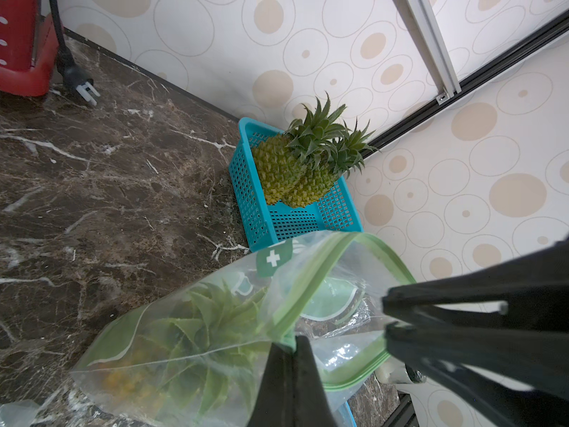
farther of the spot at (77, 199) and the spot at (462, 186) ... the spot at (462, 186)
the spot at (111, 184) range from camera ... 0.347 meters
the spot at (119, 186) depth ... 0.354 meters
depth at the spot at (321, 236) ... 0.121 meters
